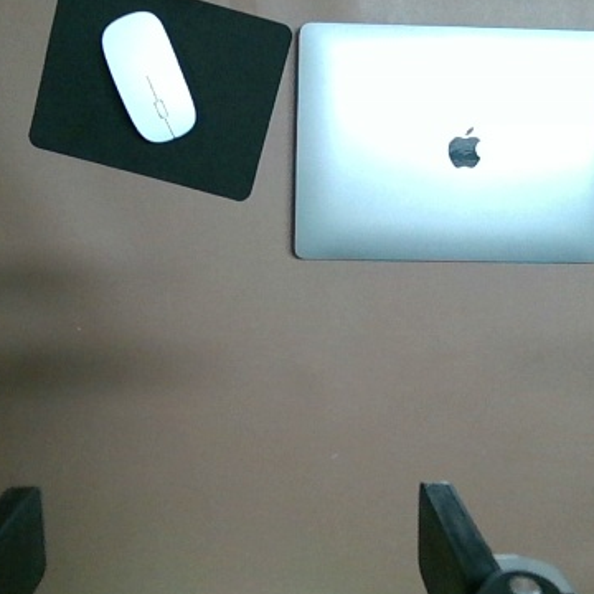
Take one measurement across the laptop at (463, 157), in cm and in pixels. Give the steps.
Physical size ≈ 20.9 cm
Edges: (460, 259), (467, 28)
Size in the image = √((467 - 460)² + (259 - 28)²) = 231 px
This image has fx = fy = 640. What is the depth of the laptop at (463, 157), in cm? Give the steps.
Depth = focal length × physical size / size in the image = 640 × 20.9 / 231 = 57.9 cm
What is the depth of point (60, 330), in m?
0.614
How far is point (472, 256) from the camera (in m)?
0.605
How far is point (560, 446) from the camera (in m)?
0.645
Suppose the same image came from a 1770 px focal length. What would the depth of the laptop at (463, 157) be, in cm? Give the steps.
Depth = focal length × physical size / size in the image = 1770 × 20.9 / 231 = 160.1 cm
